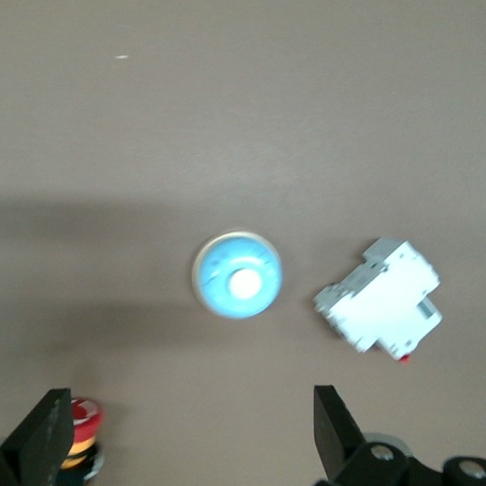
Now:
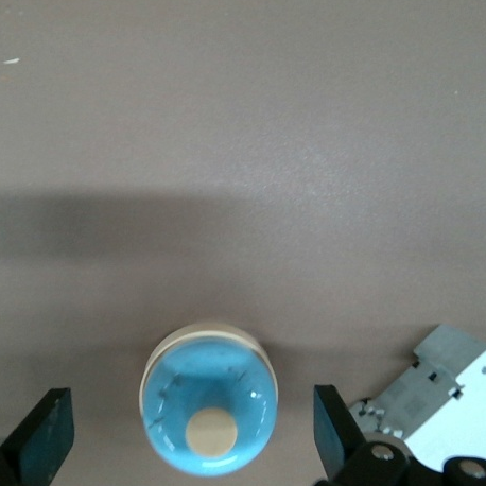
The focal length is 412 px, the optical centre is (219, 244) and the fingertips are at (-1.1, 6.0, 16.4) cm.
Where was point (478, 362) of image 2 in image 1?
[397, 250]
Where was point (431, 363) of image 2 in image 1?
[372, 258]
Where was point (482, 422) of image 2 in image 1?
[398, 287]
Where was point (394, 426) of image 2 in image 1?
[348, 291]
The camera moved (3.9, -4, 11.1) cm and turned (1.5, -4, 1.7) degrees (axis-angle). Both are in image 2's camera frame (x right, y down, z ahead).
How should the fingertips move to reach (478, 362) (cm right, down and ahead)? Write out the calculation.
In image 1: (397, 250)
Lens distortion: small
With the camera's turn undone = (397, 250) rotated by (-1.5, 4, -1.7) degrees = (433, 255)
Disparity in y = 255 - 362 = -107 px
Pixels from centre = 255 - 244 = 11 px
Depth = (focal length * move down - pixels from centre * move ahead) / disparity = (412 * (-4) - 11 * 11.1) / (-107) = (-1648 - 122.1) / (-107) = -1770.1 / (-107) = 16.5 cm
Right of the camera = (x - centre x) * depth / focal length = (478 - 219) * 16.5 / 412 = 10.4 cm
Down from the camera = (y - centre y) * depth / focal length = (362 - 244) * 16.5 / 412 = 4.7 cm
Offset = (right, down, depth) - fingertips = (10.4, 4.7, 16.5) - (-1.1, 6.0, 16.4) = (11.5, -1.3, 0.1) cm
Would the fingertips close on that exact spot? no
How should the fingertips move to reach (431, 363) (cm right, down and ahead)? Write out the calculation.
In image 1: (372, 258)
Lens distortion: small
With the camera's turn undone = (372, 258) rotated by (-1.5, 4, -1.7) degrees = (406, 264)
Disparity in y = 264 - 363 = -99 px
Pixels from centre = 264 - 244 = 20 px
Depth = (focal length * move down - pixels from centre * move ahead) / disparity = (412 * (-4) - 20 * 11.1) / (-99) = (-1648 - 222) / (-99) = -1870 / (-99) = 18.9 cm
Right of the camera = (x - centre x) * depth / focal length = (431 - 219) * 18.9 / 412 = 9.7 cm
Down from the camera = (y - centre y) * depth / focal length = (363 - 244) * 18.9 / 412 = 5.5 cm
Offset = (right, down, depth) - fingertips = (9.7, 5.5, 18.9) - (-1.1, 6.0, 16.4) = (10.8, -0.5, 2.5) cm
Would the fingertips close on that exact spot? no
